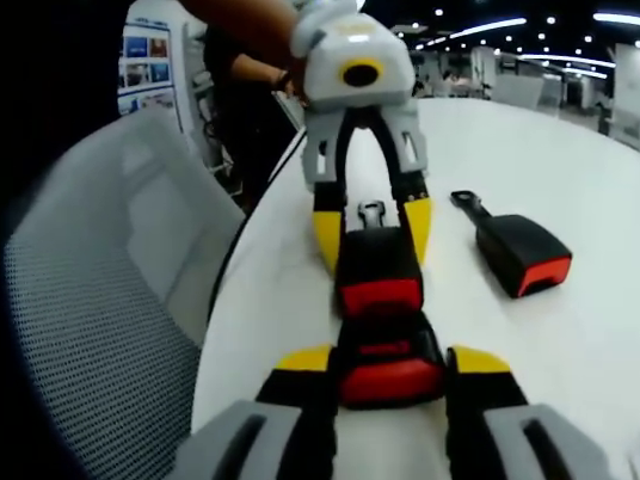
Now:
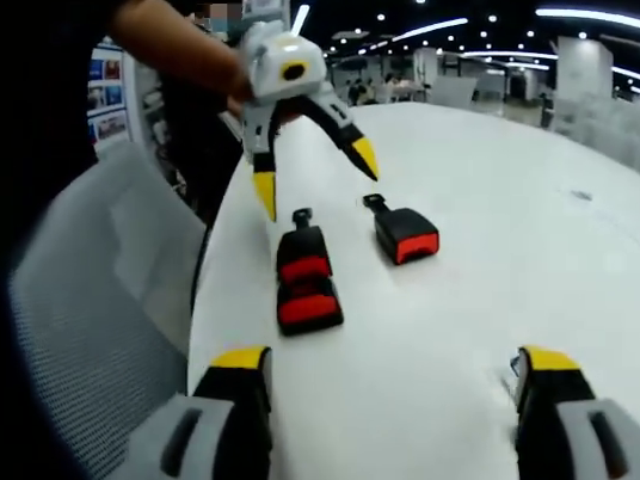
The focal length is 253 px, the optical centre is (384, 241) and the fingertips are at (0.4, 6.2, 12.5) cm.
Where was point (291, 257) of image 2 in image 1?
[364, 275]
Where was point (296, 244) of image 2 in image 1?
[368, 253]
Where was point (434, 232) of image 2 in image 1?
[567, 256]
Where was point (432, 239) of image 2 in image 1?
[564, 265]
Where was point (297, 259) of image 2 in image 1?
[374, 280]
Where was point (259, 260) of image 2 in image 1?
[307, 256]
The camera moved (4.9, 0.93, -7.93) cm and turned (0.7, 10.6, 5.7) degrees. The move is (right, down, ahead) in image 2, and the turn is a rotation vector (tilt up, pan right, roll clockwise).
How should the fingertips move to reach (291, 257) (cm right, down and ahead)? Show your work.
In image 1: (364, 275)
Lens distortion: too large to triangulate
Depth by eye ≈ 21.8 cm
Right of the camera ≈ -8.3 cm
Down from the camera ≈ 1.5 cm
Offset = (right, down, depth) - fingertips = (-8.3, 1.5, 21.8) - (0.4, 6.2, 12.5) = (-8.7, -4.7, 9.3) cm
Between the fingers? no
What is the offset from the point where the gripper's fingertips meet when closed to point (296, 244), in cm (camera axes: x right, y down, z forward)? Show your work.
In image 1: (368, 253)
Lens distortion: too large to triangulate
Depth by eye ≈ 23.3 cm
Right of the camera ≈ -8.4 cm
Down from the camera ≈ 0.3 cm
Offset = (right, down, depth) - fingertips = (-8.4, 0.3, 23.3) - (0.4, 6.2, 12.5) = (-8.8, -5.9, 10.8) cm
Between the fingers? no
